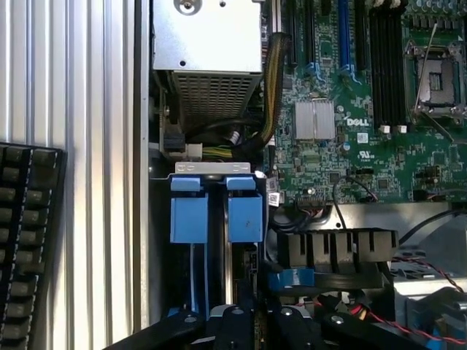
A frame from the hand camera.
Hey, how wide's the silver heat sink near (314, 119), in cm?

4.5 cm.

